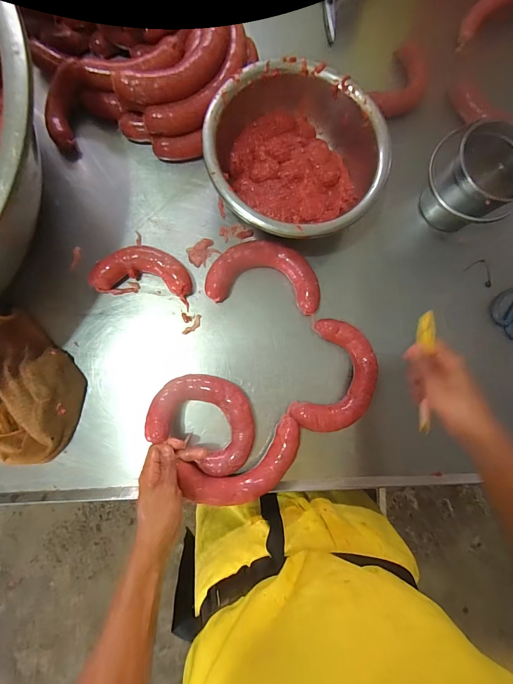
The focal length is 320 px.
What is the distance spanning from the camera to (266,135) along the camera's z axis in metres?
0.561

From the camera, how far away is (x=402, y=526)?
1.336m

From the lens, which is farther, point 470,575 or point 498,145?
point 470,575

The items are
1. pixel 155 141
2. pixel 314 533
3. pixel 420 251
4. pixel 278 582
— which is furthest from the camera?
pixel 420 251

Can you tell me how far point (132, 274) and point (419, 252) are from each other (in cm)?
55.4

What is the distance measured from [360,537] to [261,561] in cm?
14.2

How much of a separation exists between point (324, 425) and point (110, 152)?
616 mm

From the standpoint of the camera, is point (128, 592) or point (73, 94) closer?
point (128, 592)

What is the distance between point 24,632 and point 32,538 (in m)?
0.302

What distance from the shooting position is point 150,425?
46.8 cm

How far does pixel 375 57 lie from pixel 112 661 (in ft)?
4.083

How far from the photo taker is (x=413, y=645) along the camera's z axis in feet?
0.762

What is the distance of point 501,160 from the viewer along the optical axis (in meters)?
0.529

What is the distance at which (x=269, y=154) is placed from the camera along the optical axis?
0.541 metres

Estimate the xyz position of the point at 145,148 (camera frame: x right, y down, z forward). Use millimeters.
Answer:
(-205, -357, 585)

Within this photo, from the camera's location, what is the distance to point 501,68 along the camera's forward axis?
2.276ft

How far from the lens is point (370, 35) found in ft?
2.609

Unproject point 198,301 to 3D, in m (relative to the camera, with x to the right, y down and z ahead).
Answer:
(-0.102, -0.072, 0.556)

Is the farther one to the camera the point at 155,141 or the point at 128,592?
the point at 155,141

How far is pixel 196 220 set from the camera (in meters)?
0.575

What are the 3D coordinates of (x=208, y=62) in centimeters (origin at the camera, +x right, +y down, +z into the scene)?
(-7.6, -44.4, 50.4)

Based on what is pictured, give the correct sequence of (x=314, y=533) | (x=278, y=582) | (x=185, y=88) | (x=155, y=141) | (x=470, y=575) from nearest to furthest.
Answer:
(x=278, y=582) < (x=314, y=533) < (x=185, y=88) < (x=155, y=141) < (x=470, y=575)

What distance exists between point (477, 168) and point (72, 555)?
5.559 feet
